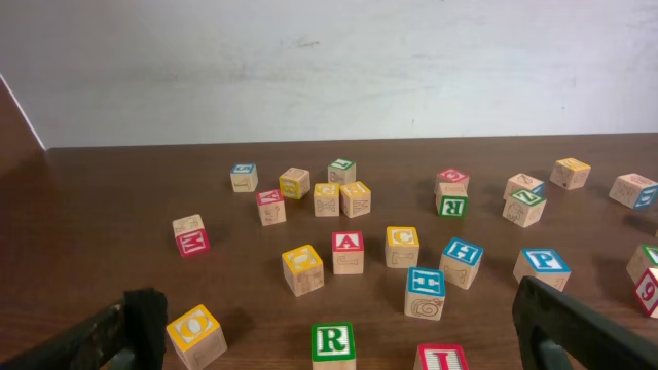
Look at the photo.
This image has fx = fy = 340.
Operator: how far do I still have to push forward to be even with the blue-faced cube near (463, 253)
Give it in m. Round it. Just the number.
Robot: 0.18
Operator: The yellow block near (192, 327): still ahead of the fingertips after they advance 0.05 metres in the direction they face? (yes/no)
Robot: Yes
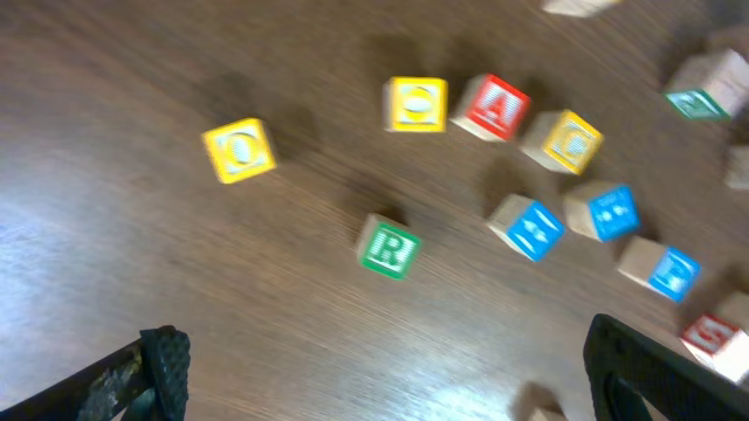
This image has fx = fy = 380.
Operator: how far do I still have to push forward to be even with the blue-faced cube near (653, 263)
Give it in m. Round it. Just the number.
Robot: 0.15
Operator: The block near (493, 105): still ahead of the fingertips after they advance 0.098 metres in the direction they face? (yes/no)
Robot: Yes
